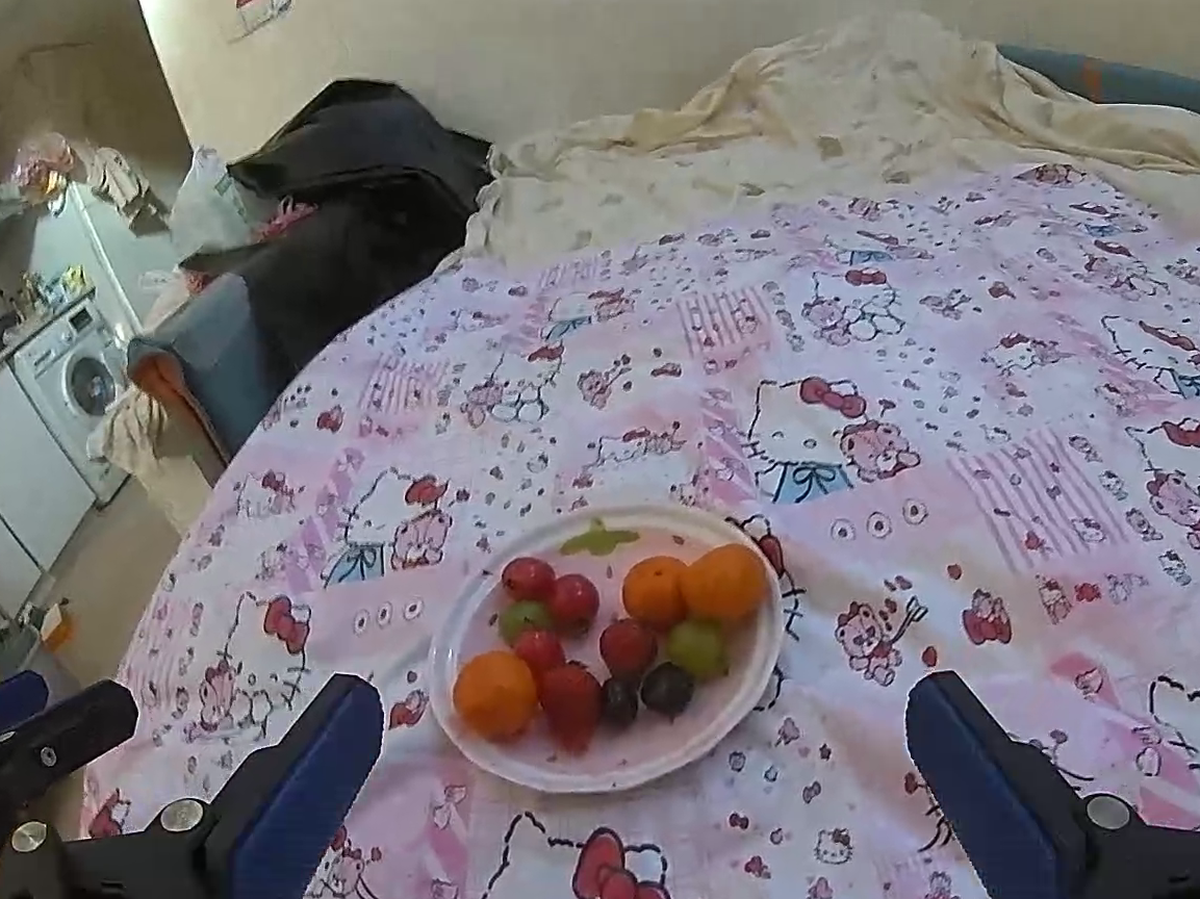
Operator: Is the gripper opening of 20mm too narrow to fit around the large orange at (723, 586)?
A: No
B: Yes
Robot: B
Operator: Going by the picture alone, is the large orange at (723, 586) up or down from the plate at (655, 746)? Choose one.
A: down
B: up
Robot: B
